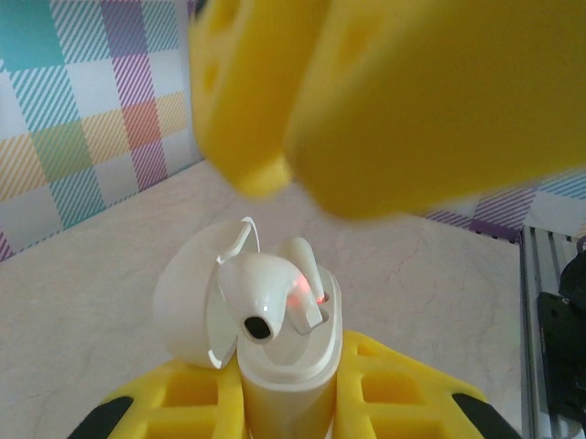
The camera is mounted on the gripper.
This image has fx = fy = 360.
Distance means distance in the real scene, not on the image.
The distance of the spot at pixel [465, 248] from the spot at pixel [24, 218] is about 0.743 m.
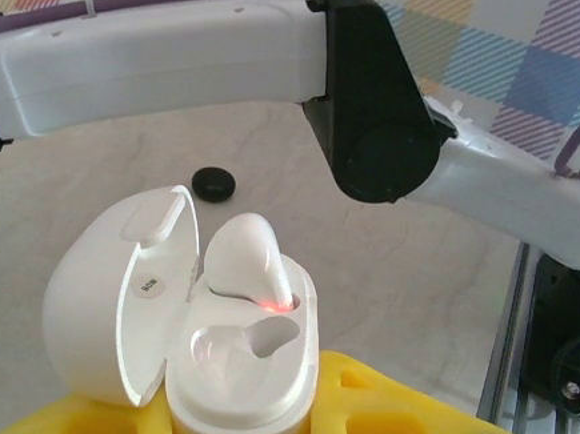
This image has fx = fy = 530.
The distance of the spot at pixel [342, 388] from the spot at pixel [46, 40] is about 0.238 m.
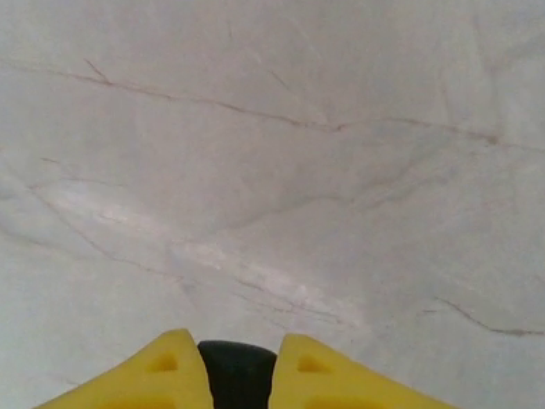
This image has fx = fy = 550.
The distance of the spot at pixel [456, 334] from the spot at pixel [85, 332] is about 0.108 m.
